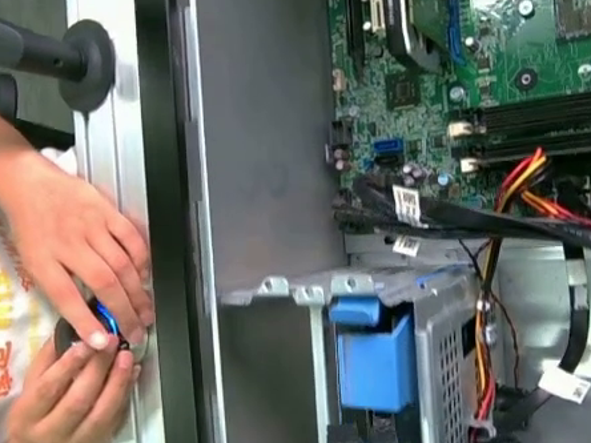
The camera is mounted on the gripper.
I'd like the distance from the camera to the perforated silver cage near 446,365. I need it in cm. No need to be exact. Around 21 centimetres.
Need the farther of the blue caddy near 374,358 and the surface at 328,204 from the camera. The surface at 328,204, by depth.
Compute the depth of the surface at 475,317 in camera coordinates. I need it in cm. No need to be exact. 25 centimetres, roughly.
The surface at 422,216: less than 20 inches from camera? yes
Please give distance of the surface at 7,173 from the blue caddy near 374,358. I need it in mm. Looks like 427 millimetres.
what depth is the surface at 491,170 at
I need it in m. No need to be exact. 0.29 metres from the camera.
